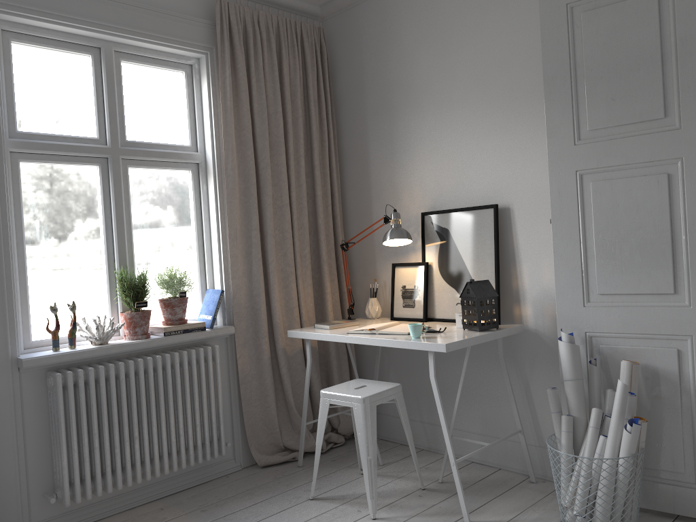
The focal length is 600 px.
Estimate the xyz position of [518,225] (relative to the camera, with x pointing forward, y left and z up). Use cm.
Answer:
(304, -86, 17)

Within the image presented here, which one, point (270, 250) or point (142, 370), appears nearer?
point (142, 370)

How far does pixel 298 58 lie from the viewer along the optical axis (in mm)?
3699

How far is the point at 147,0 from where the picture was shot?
124 inches

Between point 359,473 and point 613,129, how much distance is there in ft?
6.98

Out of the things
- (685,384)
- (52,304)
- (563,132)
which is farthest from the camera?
(52,304)

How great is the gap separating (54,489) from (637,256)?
278 centimetres

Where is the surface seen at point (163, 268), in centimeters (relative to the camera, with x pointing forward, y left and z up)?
(329, 101, -5)

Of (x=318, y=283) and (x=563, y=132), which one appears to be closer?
(x=563, y=132)

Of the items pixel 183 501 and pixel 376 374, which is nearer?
pixel 183 501

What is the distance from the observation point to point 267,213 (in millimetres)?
3448

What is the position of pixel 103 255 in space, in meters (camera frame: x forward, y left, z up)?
(3.07, 1.25, 0.02)

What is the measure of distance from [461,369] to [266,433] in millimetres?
1173

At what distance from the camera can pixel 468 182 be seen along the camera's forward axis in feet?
10.7

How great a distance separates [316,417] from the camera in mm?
3669

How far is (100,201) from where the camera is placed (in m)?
3.05

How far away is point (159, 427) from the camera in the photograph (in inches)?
119

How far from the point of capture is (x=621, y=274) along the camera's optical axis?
2.58 m

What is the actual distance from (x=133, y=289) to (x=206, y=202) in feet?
2.29

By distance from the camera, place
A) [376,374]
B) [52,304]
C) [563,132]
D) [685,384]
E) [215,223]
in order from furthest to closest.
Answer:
1. [376,374]
2. [215,223]
3. [52,304]
4. [563,132]
5. [685,384]

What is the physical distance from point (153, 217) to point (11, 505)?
151 cm

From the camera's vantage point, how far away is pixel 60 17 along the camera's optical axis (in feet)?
9.28

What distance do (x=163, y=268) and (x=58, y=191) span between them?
66cm
